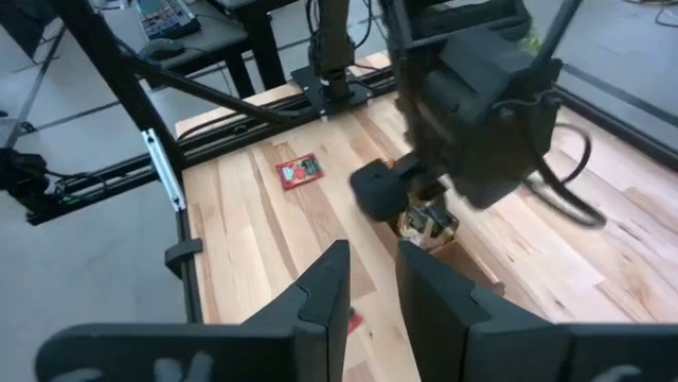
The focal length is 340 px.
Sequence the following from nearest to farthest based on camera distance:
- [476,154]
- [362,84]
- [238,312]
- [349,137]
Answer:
[476,154]
[238,312]
[349,137]
[362,84]

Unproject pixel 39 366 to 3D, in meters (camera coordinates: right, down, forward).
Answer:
(-0.033, 0.019, 0.037)

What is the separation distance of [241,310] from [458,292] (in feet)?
1.49

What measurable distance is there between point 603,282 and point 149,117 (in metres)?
0.72

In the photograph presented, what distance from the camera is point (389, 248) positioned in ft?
1.64

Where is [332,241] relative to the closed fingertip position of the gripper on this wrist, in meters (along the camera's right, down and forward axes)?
(-0.022, 0.055, 0.415)

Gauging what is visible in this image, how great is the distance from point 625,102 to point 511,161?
7.923 ft

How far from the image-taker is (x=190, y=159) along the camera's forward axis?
2.255 feet

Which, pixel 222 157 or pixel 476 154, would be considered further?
pixel 222 157

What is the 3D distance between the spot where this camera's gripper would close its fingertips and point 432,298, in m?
0.04

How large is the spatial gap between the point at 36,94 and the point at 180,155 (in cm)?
346.3

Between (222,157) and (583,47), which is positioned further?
(583,47)

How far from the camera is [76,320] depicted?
1479mm

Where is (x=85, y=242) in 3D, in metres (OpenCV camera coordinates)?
(-1.337, 0.259, 1.787)

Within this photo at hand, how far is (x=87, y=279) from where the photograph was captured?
1620 mm

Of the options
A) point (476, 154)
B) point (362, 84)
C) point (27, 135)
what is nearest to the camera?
point (476, 154)

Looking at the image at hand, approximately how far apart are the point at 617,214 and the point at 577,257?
0.10 meters

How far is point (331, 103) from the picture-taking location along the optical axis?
728mm

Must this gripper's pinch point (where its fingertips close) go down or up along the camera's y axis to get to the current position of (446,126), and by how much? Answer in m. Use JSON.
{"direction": "up", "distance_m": 0.058}

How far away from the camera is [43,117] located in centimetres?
275.0

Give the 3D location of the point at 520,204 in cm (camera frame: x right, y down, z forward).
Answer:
(27.4, 1.7, 51.8)

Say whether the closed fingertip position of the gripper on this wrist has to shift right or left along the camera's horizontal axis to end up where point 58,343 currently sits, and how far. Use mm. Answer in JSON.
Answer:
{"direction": "left", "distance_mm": 40}

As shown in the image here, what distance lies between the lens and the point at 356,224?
1.767 feet

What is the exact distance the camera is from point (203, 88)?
604 millimetres

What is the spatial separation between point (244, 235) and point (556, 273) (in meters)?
0.45

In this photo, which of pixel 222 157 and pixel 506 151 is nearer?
pixel 506 151

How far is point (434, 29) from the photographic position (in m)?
0.21
